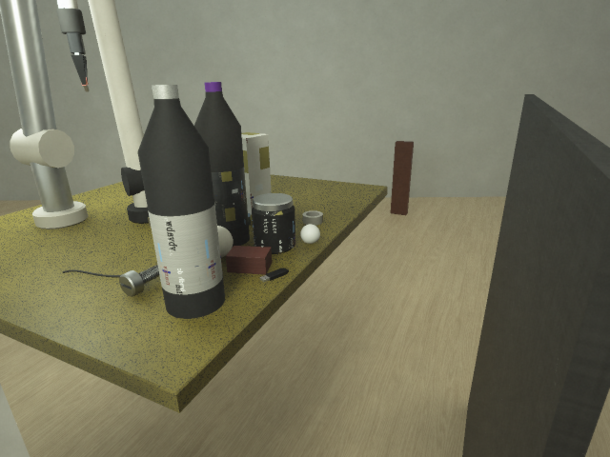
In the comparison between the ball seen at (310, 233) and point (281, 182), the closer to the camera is the ball seen at (310, 233).
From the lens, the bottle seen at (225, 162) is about 70.5 cm away.
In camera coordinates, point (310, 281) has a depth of 214.4 cm.
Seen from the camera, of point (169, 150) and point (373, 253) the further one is point (373, 253).
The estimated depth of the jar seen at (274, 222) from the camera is 70.6 cm.
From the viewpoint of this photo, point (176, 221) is 48.9 cm away.
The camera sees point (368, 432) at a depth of 122.9 cm.
